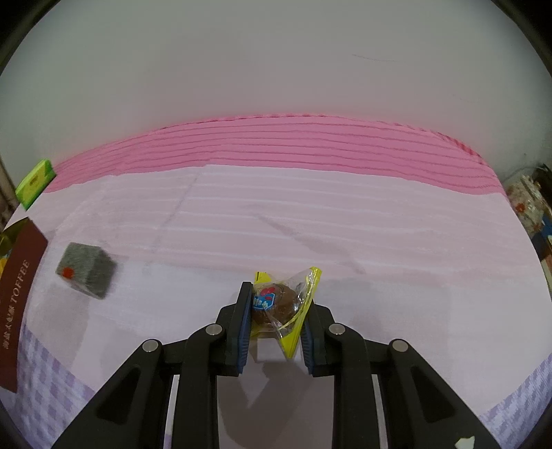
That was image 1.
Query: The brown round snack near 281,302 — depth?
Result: 91 mm
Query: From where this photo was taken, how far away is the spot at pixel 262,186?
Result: 200 mm
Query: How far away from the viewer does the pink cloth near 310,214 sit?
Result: 173 mm
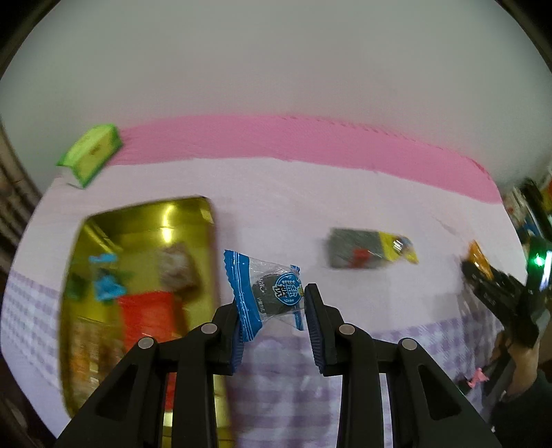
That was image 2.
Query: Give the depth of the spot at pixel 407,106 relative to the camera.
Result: 337 mm
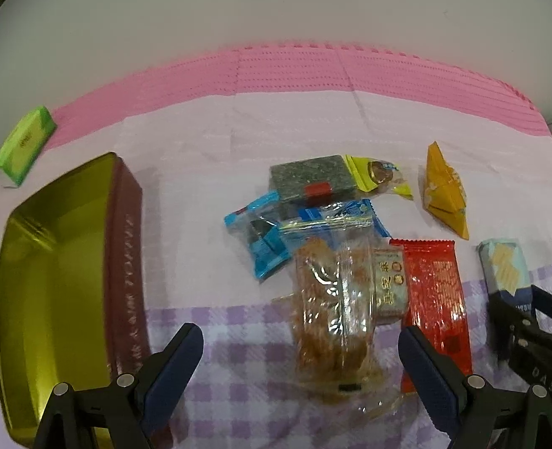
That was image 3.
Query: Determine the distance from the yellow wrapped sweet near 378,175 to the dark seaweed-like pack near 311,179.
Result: 57 mm
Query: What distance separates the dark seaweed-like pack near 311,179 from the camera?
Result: 185 mm
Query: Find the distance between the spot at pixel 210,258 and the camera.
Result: 185 mm
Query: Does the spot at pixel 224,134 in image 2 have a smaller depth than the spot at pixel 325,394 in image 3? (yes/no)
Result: no
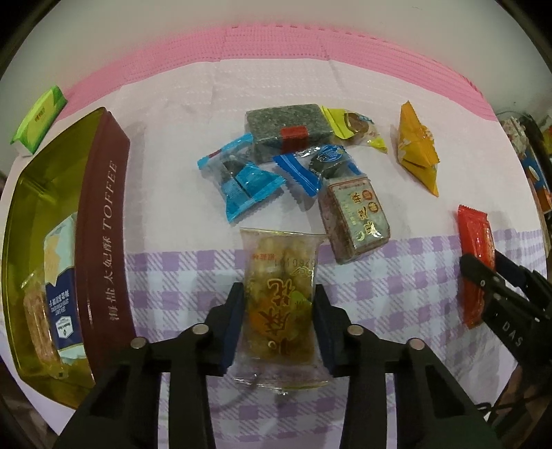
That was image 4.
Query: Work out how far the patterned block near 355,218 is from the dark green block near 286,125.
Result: 79 mm
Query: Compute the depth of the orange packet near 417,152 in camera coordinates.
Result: 137 mm
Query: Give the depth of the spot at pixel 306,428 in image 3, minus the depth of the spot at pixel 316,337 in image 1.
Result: 49 mm
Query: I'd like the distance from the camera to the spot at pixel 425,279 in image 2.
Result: 222 mm
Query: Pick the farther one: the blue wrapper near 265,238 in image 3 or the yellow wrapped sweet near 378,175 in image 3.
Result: the yellow wrapped sweet
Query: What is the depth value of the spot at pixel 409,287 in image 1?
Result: 124 mm
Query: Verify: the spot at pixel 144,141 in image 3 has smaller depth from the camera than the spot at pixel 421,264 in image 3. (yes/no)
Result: no
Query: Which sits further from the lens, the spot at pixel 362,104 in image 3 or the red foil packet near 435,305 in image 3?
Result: the spot at pixel 362,104 in image 3
